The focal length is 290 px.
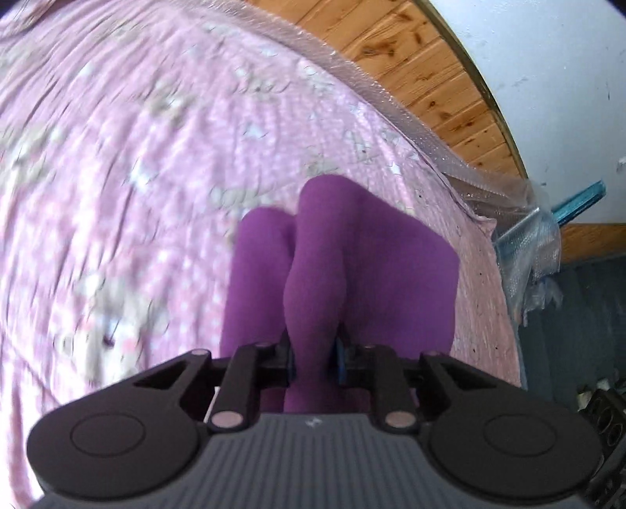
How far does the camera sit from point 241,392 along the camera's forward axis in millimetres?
69

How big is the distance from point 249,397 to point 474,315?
1.716ft

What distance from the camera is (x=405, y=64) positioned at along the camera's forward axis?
394 mm

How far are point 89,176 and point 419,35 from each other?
489mm

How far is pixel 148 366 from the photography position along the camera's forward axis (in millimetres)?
125

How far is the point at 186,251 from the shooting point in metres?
0.165

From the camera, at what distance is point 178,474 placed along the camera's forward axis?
1.61 inches

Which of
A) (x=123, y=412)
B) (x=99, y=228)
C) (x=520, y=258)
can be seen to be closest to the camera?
(x=123, y=412)

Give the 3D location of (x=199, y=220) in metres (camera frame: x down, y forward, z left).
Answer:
(-0.030, 0.179, 0.076)

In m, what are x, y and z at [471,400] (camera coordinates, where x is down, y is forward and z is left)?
(0.035, 0.062, -0.041)

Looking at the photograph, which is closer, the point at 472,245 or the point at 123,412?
the point at 123,412

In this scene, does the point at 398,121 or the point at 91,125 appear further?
the point at 398,121

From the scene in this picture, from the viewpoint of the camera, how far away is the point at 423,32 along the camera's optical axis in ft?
1.086

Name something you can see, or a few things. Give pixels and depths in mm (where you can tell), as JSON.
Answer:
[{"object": "wooden headboard", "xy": [430, 63], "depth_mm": 388}, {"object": "pink bedspread", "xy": [117, 176], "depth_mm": 144}, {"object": "purple garment", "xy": [336, 250]}, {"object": "white wall", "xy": [548, 78]}]

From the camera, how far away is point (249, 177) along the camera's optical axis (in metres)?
0.222

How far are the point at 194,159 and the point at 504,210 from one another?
0.910 meters

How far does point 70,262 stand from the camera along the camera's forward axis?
0.366 feet
